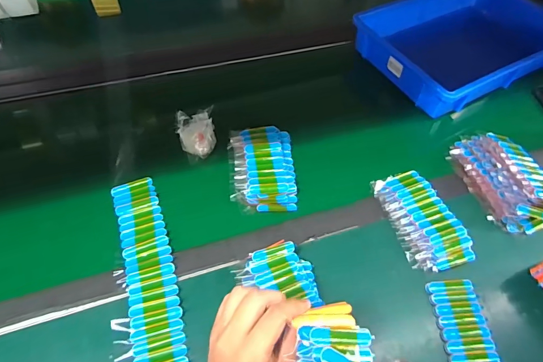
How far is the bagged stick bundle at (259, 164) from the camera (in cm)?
61.2
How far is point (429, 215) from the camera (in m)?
0.551
